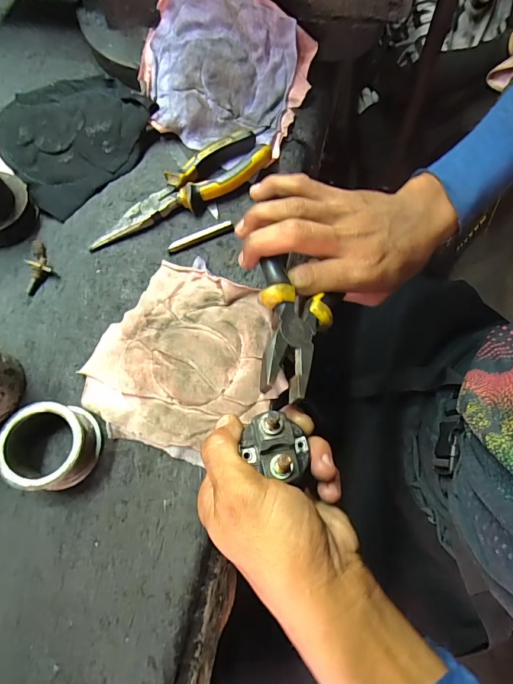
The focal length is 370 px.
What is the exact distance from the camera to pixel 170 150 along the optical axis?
408 millimetres

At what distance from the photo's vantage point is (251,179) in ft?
1.245

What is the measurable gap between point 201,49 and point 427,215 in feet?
0.954

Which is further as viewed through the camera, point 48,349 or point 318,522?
point 48,349

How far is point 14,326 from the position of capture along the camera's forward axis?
354mm

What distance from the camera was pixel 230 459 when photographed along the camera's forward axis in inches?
8.13

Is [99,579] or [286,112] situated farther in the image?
[286,112]

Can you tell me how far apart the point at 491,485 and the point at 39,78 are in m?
0.667

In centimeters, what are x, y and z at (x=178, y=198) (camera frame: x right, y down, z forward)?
(-7.4, -13.9, 36.9)

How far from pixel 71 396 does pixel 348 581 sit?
26.1 centimetres

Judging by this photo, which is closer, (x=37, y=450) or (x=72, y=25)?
(x=37, y=450)

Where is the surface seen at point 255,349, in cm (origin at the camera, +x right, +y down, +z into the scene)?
(0.0, 0.7, 31.2)

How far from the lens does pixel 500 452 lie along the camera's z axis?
27.8 centimetres

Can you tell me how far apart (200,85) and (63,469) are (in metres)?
0.380

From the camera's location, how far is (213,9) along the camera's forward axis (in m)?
0.381

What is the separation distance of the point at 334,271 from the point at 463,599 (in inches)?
14.94

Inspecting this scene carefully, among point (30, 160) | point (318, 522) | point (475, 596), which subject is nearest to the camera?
point (318, 522)

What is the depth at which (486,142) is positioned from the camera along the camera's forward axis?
297 mm

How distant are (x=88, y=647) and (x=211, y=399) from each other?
19.0 cm

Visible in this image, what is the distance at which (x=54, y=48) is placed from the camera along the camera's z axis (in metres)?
0.498

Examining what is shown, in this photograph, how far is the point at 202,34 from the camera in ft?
1.302

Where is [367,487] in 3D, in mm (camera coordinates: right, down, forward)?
(143, 186, 463)

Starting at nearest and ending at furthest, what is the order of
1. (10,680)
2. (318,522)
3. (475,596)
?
(318,522) → (10,680) → (475,596)
